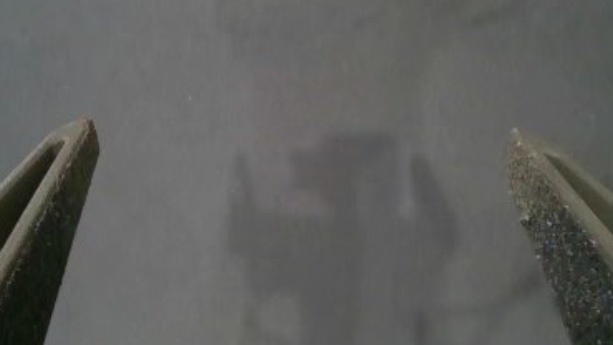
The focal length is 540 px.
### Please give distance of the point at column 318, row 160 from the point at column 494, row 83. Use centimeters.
10.7 cm

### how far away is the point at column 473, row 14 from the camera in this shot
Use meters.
0.310 m

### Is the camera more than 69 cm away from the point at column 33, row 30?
No

